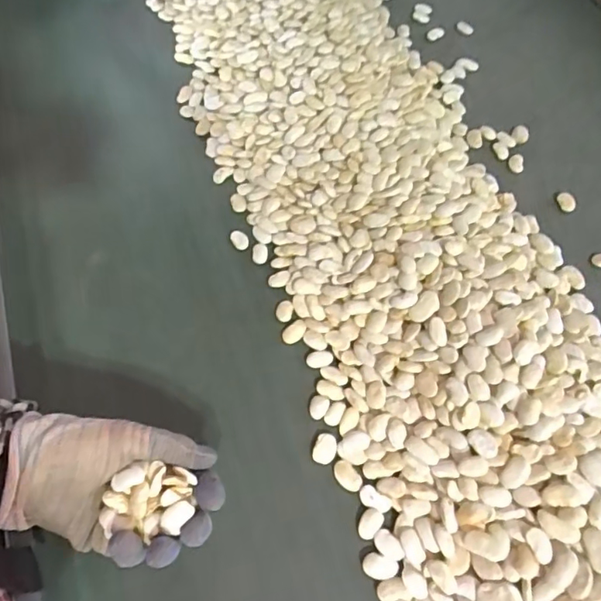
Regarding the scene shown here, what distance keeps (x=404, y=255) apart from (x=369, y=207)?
0.065 m

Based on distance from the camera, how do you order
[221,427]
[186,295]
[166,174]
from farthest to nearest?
1. [166,174]
2. [186,295]
3. [221,427]

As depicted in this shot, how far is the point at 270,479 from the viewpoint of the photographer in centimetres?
42.9

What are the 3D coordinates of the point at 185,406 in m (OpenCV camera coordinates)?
(-0.098, 0.090, 0.456)

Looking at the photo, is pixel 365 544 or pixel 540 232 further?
pixel 540 232

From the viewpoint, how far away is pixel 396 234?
504mm

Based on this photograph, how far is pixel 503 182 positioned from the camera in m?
0.569

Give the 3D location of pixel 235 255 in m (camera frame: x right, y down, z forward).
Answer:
(-0.064, -0.044, 0.529)

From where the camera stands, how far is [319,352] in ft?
1.570

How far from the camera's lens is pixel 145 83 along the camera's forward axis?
637mm

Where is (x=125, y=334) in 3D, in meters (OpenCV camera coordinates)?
(-0.160, 0.031, 0.487)

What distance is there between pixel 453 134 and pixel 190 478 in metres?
0.453

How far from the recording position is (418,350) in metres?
0.459

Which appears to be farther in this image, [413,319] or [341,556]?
[413,319]

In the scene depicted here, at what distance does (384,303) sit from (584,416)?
0.184m

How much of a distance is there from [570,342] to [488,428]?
0.118m

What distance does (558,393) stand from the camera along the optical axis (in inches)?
16.80

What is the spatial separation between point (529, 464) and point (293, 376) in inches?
7.86

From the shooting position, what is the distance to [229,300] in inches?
19.92

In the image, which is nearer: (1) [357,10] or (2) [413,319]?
(2) [413,319]

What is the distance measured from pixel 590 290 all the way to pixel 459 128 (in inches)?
8.96

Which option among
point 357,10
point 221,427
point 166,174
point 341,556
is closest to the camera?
point 341,556

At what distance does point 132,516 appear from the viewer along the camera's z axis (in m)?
0.362
